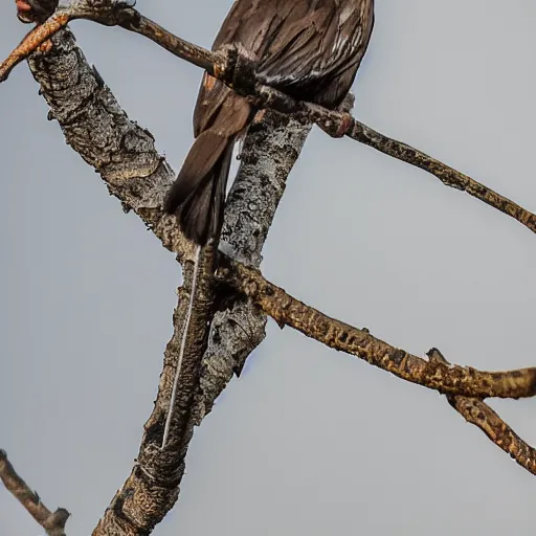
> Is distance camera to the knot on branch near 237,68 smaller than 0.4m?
No.
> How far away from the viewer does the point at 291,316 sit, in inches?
39.9in.
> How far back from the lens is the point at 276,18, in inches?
45.5in.
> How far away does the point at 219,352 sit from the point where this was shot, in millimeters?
1255mm.
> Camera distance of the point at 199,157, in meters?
1.037m.
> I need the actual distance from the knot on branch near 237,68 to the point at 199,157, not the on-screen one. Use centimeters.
12.4cm.
